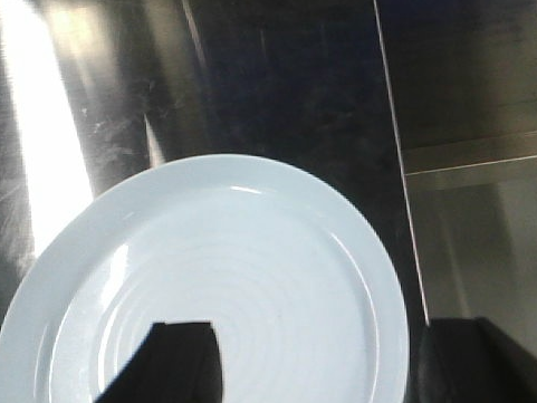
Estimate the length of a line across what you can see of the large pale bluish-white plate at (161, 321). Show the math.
Physical span ≈ 18.3 cm
Edges: (8, 313), (407, 335)
Apparent span = √((407 - 8)² + (335 - 313)²) = 400 px
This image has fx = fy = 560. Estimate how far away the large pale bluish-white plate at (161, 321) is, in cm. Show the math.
Depth = focal length · physical span / apparent span = 560 · 18.3 / 400 = 25.6 cm
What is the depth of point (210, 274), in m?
0.275
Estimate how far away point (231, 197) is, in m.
0.290
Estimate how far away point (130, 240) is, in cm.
28.9
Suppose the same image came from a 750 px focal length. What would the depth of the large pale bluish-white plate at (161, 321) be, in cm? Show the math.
Depth = focal length · physical span / apparent span = 750 · 18.3 / 400 = 34.3 cm
